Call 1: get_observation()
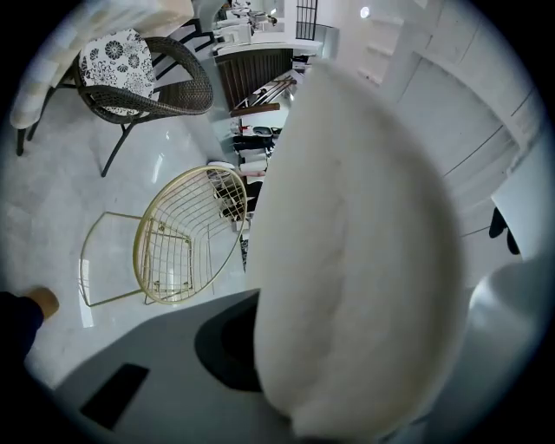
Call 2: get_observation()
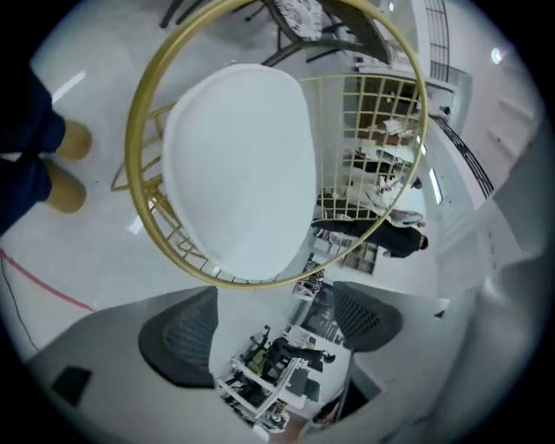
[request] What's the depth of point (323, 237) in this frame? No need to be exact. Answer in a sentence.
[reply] The range from the camera to point (323, 237) is 2.2 metres.
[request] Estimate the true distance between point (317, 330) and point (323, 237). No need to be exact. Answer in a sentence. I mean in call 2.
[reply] The segment joining point (317, 330) and point (323, 237) has a length of 3.6 metres.
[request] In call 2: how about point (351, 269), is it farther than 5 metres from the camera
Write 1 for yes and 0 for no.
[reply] 0
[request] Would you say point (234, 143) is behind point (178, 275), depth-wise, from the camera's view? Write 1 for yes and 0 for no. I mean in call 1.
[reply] 1
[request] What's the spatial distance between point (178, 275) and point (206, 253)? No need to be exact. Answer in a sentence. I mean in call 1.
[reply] From point (178, 275) to point (206, 253) it is 0.5 metres.
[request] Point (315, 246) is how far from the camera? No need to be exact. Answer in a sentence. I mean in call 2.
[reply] The distance from the camera to point (315, 246) is 2.1 metres.
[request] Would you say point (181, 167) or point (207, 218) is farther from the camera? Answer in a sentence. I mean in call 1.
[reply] Ranking point (181, 167) and point (207, 218) by depth, the farther comes out as point (207, 218).
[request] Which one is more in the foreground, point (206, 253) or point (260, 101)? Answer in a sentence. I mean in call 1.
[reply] Of the two, point (206, 253) and point (260, 101), the one nearest the camera is point (206, 253).
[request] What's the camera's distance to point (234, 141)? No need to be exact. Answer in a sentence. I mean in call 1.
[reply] Point (234, 141) sits 2.4 metres from the camera.
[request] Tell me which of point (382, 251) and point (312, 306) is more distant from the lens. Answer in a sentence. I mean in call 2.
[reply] Of the two, point (382, 251) and point (312, 306), the farther is point (312, 306).
